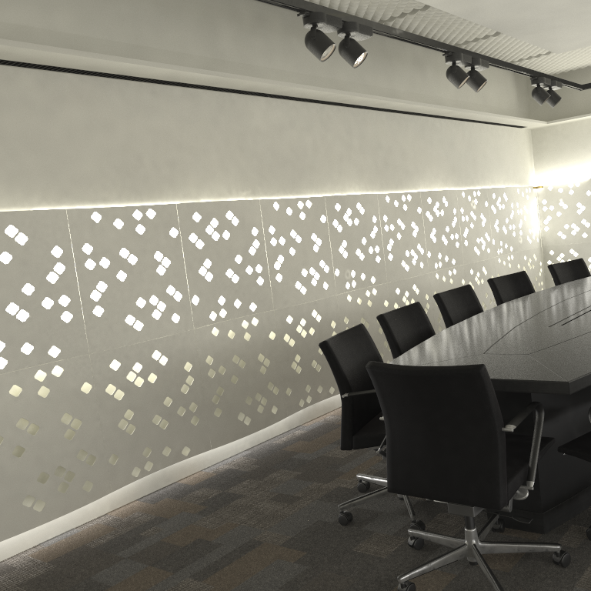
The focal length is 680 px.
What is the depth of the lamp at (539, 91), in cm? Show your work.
Endpoints: (540, 76), (541, 104)
True size ≈ 19.5 cm
Size in pixels = √((541 − 540)² + (104 − 76)²) = 28 px
Distance from the camera = focal length × true size ÷ size in pixels = 680 × 19.5 ÷ 28 = 473.6 cm
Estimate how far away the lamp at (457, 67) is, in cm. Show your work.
Endpoints: (452, 52), (459, 88)
True size ≈ 20.5 cm
Size in pixels = √((459 − 452)² + (88 − 52)²) = 37 px
Distance from the camera = focal length × true size ÷ size in pixels = 680 × 20.5 ÷ 37 = 376.8 cm
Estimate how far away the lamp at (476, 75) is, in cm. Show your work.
Endpoints: (479, 58), (475, 92)
True size ≈ 19.6 cm
Size in pixels = √((479 − 475)² + (92 − 58)²) = 34 px
Distance from the camera = focal length × true size ÷ size in pixels = 680 × 19.6 ÷ 34 = 392.0 cm
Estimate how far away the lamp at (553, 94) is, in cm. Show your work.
Endpoints: (549, 79), (553, 107)
True size ≈ 20.3 cm
Size in pixels = √((553 − 549)² + (107 − 79)²) = 28 px
Distance from the camera = focal length × true size ÷ size in pixels = 680 × 20.3 ÷ 28 = 493.0 cm
